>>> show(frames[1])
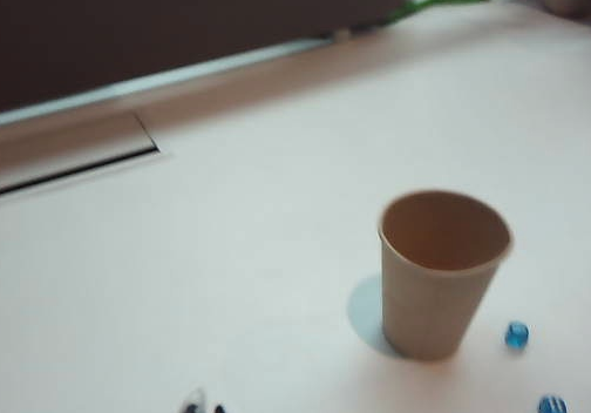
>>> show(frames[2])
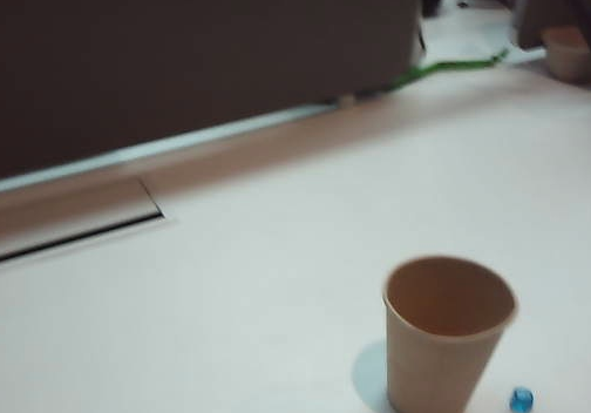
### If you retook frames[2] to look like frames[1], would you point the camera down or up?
Down.

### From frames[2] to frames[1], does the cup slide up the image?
Yes.

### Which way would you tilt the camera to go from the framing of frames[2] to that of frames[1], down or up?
Down.

